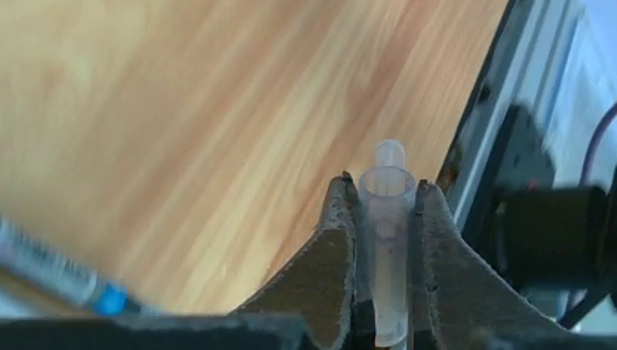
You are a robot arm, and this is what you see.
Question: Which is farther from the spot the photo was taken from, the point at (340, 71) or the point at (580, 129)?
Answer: The point at (580, 129) sits farther back.

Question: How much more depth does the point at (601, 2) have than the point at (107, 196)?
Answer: Roughly 36.7 cm.

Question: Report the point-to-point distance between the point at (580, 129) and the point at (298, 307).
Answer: That's roughly 50.2 cm.

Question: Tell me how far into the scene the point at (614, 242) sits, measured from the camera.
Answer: 30.3 cm, roughly.

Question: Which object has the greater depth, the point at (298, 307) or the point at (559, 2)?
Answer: The point at (559, 2) is the more distant one.

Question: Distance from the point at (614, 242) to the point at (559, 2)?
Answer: About 29.9 cm apart.

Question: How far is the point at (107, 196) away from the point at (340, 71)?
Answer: My estimate is 12.7 cm.

